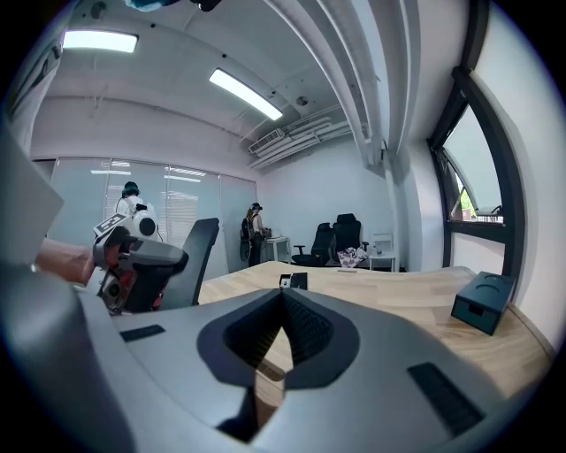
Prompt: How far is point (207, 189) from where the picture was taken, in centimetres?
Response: 267.6

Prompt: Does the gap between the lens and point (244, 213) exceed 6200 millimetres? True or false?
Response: False

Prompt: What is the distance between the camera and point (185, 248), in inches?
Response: 6.6

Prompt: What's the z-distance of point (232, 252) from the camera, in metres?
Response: 3.002

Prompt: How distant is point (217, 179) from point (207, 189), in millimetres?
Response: 384

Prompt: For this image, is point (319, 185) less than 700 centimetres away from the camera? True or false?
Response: True

